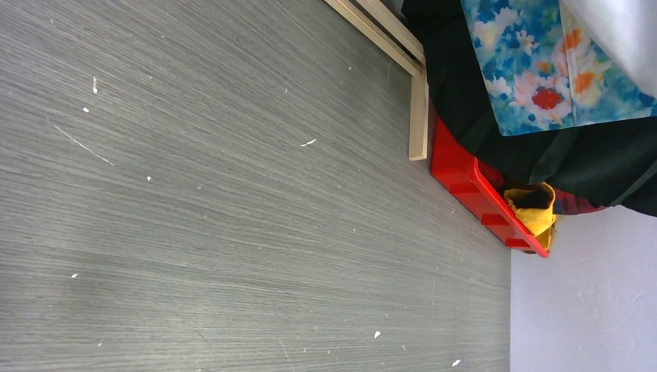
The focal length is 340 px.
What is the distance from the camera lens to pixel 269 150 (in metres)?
0.288

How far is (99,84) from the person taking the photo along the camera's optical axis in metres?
0.191

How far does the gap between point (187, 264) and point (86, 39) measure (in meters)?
0.160

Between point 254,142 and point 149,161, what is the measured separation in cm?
8.2

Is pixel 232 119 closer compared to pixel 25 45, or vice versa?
pixel 25 45

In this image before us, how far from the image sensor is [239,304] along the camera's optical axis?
27.3cm

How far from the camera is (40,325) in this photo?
0.646ft

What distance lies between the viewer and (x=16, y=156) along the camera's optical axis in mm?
173

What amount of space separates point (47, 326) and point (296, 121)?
8.89 inches

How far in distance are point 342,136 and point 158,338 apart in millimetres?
242

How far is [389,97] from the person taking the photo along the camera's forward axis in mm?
393

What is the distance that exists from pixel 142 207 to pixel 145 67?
0.090 meters

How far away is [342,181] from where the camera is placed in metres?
0.363

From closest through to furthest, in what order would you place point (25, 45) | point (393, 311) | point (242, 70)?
point (25, 45) < point (242, 70) < point (393, 311)

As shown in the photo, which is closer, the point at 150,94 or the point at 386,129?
the point at 150,94

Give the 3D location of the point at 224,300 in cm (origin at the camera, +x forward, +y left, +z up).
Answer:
(26.8, 8.3, -9.0)

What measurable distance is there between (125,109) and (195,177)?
6.4cm

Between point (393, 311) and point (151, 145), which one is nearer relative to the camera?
point (151, 145)

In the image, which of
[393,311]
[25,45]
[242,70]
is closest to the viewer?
[25,45]

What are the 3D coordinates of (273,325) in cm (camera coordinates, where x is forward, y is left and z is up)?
(28.8, 4.7, -11.8)

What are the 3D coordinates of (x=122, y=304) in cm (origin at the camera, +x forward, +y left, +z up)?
(22.9, 14.2, -8.1)

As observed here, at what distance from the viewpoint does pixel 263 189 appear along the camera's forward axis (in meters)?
0.292

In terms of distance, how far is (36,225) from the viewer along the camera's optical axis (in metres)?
0.185
